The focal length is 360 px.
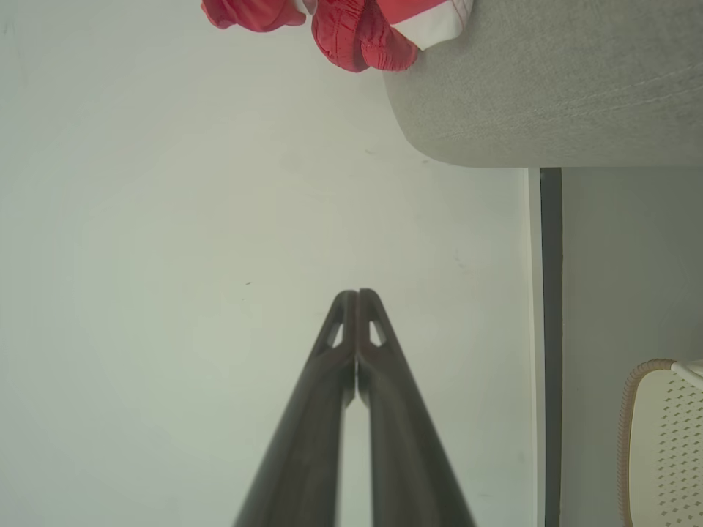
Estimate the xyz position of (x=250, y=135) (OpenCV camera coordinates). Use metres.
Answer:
(-0.153, -0.196, 0.552)

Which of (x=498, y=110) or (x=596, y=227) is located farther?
(x=596, y=227)

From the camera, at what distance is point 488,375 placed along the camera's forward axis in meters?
0.717

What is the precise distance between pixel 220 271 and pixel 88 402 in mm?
321

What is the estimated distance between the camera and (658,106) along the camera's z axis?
136mm

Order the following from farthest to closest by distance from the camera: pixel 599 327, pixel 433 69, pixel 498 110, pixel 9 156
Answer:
pixel 599 327 → pixel 9 156 → pixel 433 69 → pixel 498 110

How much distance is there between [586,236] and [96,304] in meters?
0.824

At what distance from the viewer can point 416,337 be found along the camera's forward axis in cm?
67.4

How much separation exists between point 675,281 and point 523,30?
1.526 ft

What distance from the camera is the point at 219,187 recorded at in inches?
22.32

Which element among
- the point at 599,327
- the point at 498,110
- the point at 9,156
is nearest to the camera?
the point at 498,110

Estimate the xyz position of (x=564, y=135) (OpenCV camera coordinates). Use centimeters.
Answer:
(12.5, -7.5, 20.3)

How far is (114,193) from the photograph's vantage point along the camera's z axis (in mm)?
547

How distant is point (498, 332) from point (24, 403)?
2.766 ft

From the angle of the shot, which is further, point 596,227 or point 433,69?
point 596,227

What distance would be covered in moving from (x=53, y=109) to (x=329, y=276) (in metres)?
0.464

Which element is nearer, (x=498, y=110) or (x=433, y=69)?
(x=498, y=110)

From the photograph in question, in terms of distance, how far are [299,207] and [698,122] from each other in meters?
0.511

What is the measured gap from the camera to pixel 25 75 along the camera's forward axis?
0.491 metres

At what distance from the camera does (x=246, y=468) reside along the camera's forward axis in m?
0.694

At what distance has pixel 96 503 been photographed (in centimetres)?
66.5

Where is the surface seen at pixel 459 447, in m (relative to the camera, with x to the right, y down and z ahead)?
(0.229, 0.392, 0.751)

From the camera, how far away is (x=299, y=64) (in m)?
0.535
